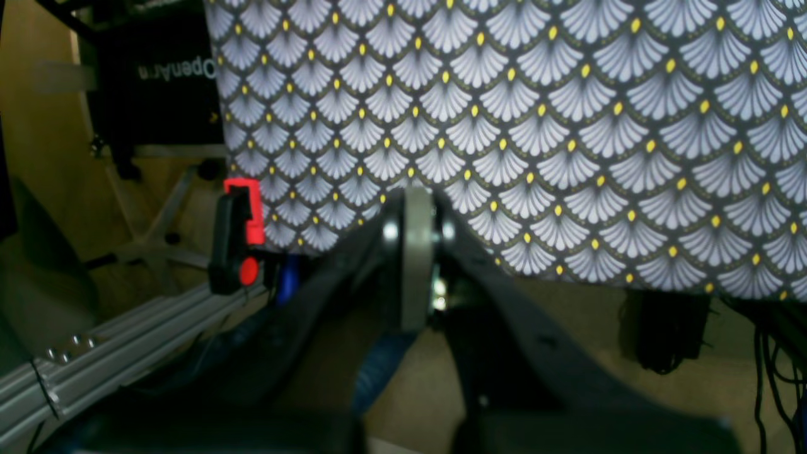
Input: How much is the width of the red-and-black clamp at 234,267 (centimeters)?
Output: 3.9 cm
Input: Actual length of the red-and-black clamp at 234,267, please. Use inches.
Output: 3.6 in
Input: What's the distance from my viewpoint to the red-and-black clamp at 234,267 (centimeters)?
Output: 26.6 cm
